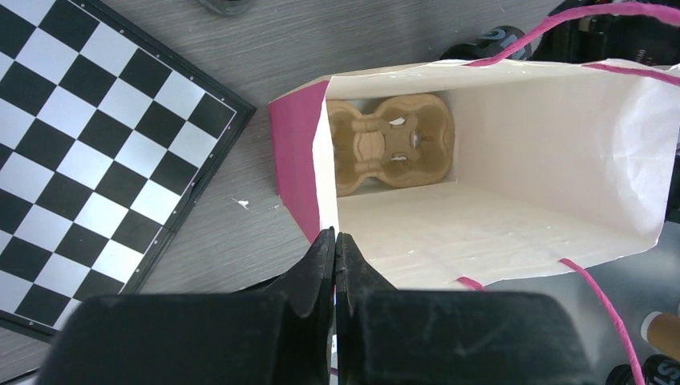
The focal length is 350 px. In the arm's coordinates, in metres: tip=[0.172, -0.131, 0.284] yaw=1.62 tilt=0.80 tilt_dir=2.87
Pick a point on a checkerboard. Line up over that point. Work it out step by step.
Checkerboard: pixel (121, 123)
Spot straight below the gripper: (266, 181)
Gap right in the picture ≈ -0.140 m
Gap up in the picture ≈ 0.063 m
Picture right, in the arm's axes = (cos(yaw), sin(yaw)) = (cos(1.62), sin(1.62)) = (-0.049, 0.999)
Picture up, in the arm's axes = (-sin(yaw), cos(yaw)) = (-0.999, -0.049)
Move = gap right × picture right + gap up × picture up = -0.140 × (-0.049, 0.999) + 0.063 × (-0.999, -0.049) = (-0.056, -0.143) m
New position = tip + move = (0.172, -0.131) + (-0.056, -0.143) = (0.116, -0.274) m
Distance to move = √((-0.056)² + (-0.143)²) = 0.154 m
Lined up before the move (within 0.02 m)? 0.154 ≥ 0.02, so no
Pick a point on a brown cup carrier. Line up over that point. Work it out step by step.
Brown cup carrier: pixel (393, 143)
Spot straight below the gripper: (266, 181)
Gap right in the picture ≈ 0.146 m
Gap up in the picture ≈ 0.045 m
Picture right, in the arm's axes = (cos(yaw), sin(yaw)) = (cos(1.62), sin(1.62)) = (-0.049, 0.999)
Picture up, in the arm's axes = (-sin(yaw), cos(yaw)) = (-0.999, -0.049)
Move = gap right × picture right + gap up × picture up = 0.146 × (-0.049, 0.999) + 0.045 × (-0.999, -0.049) = (-0.052, 0.144) m
New position = tip + move = (0.172, -0.131) + (-0.052, 0.144) = (0.120, 0.013) m
Distance to move = √((-0.052)² + 0.144²) = 0.153 m
Lined up before the move (within 0.02 m)? 0.153 ≥ 0.02, so no
